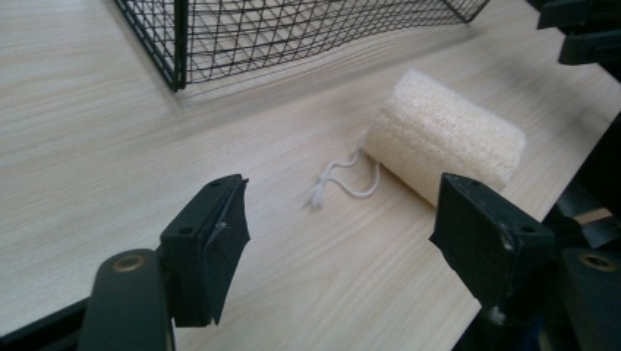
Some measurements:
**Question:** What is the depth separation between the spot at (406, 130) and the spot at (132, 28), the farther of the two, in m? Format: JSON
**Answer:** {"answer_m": 0.028}

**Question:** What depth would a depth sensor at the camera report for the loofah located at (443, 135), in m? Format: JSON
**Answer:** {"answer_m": 0.173}

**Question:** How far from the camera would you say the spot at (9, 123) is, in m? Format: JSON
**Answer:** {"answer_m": 0.153}

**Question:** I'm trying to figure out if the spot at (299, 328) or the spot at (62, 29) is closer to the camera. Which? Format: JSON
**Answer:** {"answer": "spot at (299, 328)"}

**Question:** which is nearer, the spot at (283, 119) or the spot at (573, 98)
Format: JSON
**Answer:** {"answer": "spot at (283, 119)"}

